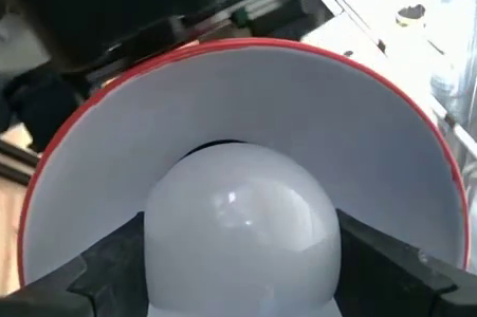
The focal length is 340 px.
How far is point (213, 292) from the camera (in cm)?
7.7
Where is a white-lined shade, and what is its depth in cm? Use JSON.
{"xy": [237, 116], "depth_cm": 9.8}
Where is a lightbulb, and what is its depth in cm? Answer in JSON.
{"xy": [240, 241], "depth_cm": 7.6}
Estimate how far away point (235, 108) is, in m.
0.096
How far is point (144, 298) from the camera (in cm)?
8.8
